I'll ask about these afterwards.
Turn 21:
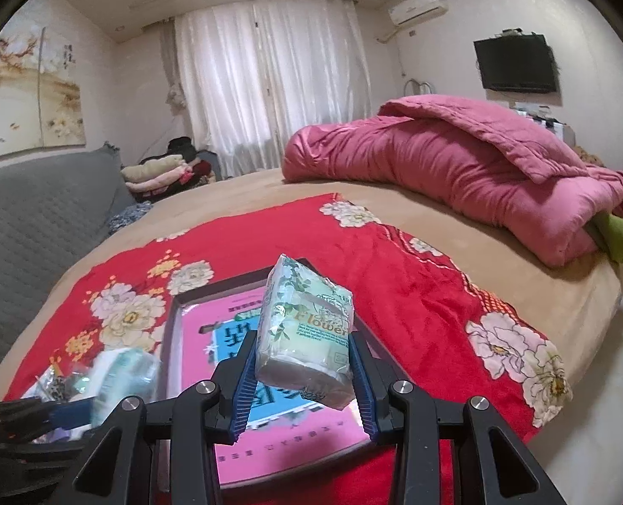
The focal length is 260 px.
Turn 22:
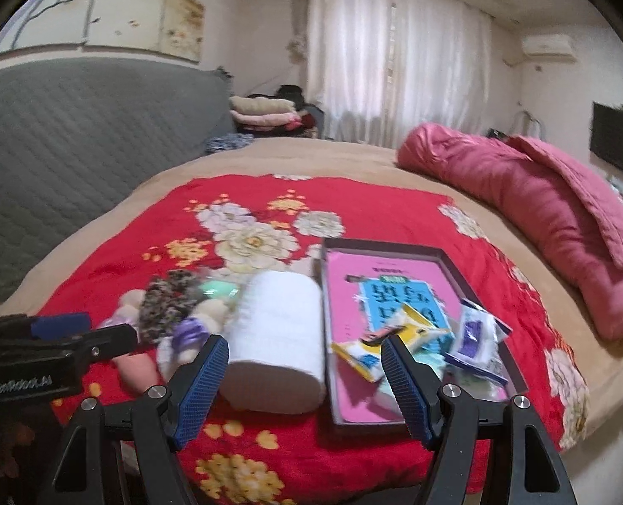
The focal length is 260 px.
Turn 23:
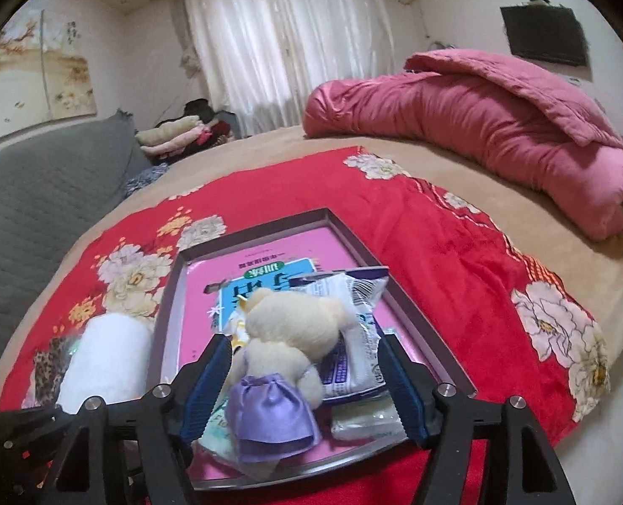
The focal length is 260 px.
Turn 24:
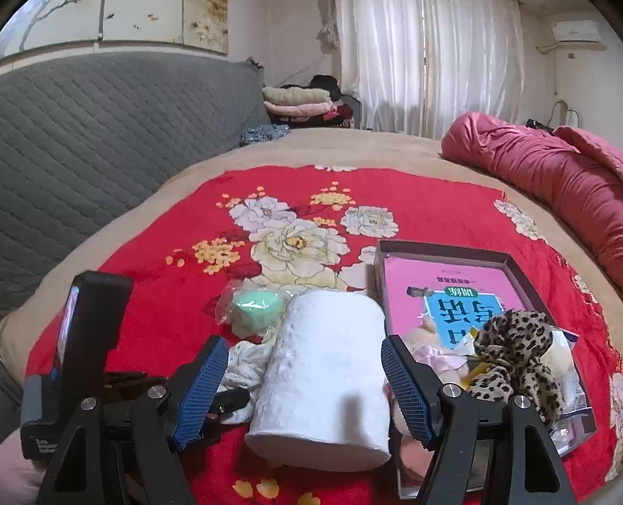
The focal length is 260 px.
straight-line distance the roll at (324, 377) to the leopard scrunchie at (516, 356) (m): 0.135
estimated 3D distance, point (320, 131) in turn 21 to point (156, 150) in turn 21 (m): 2.181
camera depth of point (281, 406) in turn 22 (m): 0.200
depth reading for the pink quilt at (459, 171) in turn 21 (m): 0.523
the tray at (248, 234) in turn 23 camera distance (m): 0.356
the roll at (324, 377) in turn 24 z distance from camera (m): 0.139
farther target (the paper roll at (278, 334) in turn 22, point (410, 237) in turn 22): point (410, 237) in turn 22
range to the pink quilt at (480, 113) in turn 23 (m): 0.438
